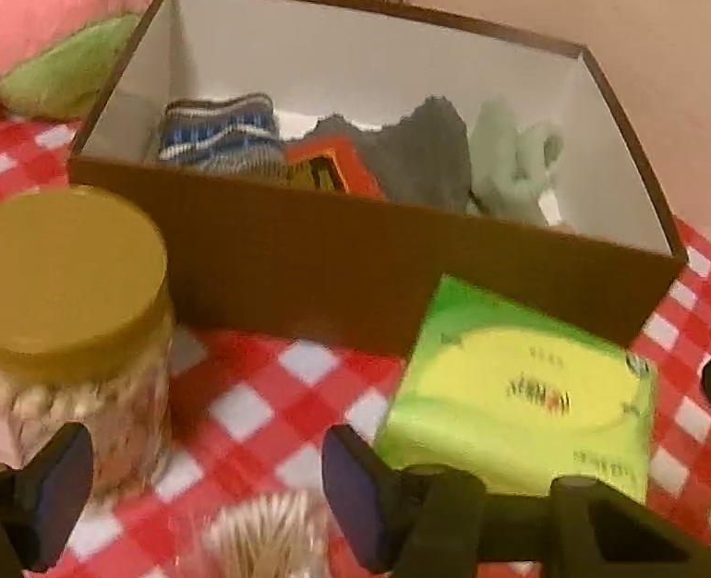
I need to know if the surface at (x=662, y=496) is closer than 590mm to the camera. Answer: yes
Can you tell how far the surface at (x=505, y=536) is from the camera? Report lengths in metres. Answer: about 0.094m
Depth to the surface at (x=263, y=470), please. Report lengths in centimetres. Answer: about 35.6cm
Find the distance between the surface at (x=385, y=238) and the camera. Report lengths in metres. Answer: about 0.348m
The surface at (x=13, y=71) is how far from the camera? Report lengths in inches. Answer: about 18.0in
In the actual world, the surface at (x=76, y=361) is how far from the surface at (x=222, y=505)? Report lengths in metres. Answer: about 0.139m
